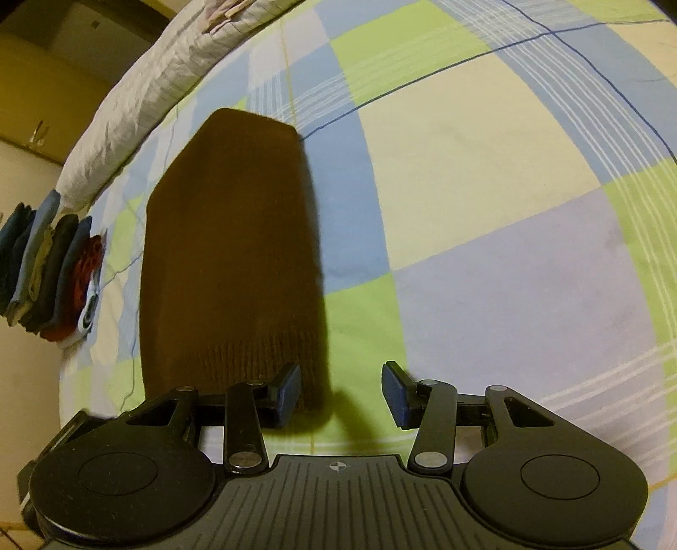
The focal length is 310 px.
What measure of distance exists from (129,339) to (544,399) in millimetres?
484

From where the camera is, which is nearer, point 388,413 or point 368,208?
point 388,413

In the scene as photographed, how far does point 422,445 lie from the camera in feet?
0.210

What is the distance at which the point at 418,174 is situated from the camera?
20.8cm

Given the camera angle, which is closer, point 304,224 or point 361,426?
point 361,426

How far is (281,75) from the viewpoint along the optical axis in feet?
1.145

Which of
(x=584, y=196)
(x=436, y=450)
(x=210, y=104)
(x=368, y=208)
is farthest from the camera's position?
(x=210, y=104)

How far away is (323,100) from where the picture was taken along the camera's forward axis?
0.949ft

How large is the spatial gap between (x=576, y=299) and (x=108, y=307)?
64.7 centimetres

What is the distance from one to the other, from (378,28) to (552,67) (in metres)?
0.218

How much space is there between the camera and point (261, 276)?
0.210m

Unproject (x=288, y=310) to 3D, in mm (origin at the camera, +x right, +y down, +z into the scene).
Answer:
(-32, 10, 196)

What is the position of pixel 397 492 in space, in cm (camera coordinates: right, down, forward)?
(1.1, 3.6, 4.9)

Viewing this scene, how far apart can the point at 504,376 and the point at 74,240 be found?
2.581 feet

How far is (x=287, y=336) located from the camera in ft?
0.614

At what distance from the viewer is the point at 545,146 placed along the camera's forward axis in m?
0.160

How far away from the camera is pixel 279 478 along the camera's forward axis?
5.3 cm

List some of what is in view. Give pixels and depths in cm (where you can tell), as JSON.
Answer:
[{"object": "brown knitted garment", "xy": [228, 262]}, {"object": "crumpled white-grey quilt", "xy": [169, 80], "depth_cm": 49.6}, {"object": "checked bedsheet", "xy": [486, 169], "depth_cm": 18.1}]
